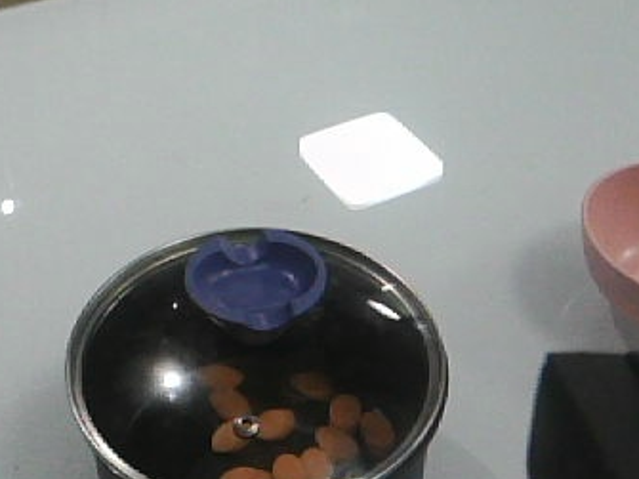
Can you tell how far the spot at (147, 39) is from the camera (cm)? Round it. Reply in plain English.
Roughly 83 centimeters from the viewpoint.
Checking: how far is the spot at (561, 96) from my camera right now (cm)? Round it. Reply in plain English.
77 centimeters or so.
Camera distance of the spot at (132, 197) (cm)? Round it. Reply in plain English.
It's about 66 centimeters away.
